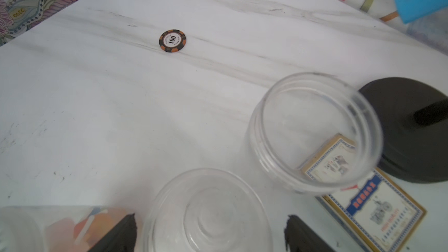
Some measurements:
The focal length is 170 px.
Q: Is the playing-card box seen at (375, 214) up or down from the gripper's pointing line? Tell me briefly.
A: You'd move down.
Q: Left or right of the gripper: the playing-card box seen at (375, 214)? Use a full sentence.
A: The side of the gripper that the playing-card box seen at (375, 214) is on is the right.
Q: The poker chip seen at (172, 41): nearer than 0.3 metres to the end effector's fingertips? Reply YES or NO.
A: YES
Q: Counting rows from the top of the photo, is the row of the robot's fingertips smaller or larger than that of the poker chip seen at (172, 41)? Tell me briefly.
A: The row number is larger for the robot's fingertips.
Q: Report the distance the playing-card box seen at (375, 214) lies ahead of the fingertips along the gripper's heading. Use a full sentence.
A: The axial distance from the jaws to the playing-card box seen at (375, 214) is 41 millimetres.
